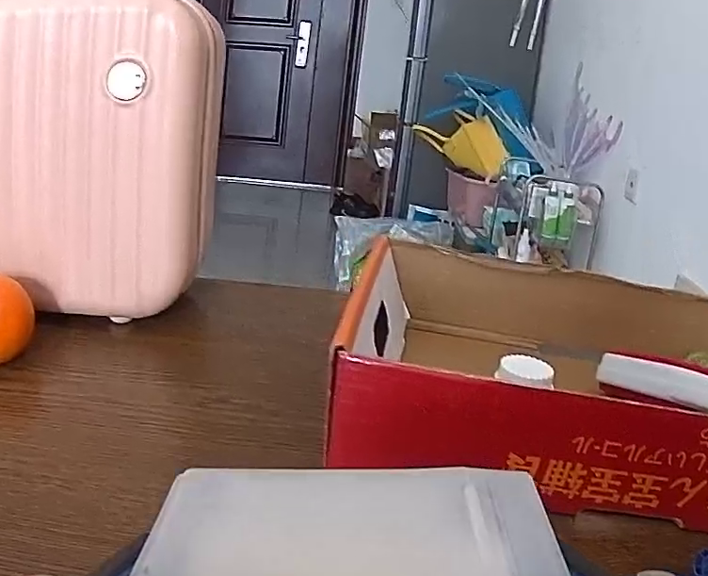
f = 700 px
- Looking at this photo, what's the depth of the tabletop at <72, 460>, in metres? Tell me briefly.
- 0.33 m.
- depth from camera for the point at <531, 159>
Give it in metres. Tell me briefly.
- Somewhere near 2.32 m.
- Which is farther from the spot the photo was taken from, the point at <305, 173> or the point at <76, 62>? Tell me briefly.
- Farther: the point at <305, 173>
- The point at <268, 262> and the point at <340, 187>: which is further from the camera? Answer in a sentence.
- The point at <340, 187> is deeper.
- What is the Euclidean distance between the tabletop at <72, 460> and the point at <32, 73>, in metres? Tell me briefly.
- Approximately 0.25 m.
